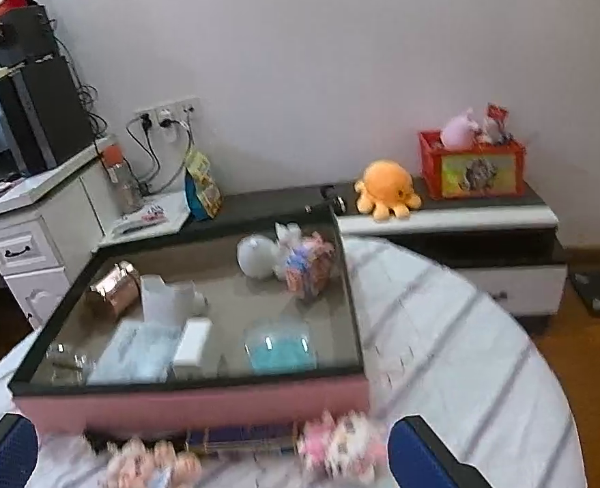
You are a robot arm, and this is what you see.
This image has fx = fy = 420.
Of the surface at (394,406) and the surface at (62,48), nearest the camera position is the surface at (394,406).
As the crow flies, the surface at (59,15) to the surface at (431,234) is 1.49m.
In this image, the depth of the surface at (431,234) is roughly 1.15m.
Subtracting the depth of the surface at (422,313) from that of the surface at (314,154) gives 1.10m.
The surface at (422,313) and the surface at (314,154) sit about 1.16m from each other.
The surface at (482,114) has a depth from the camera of 1.33m.
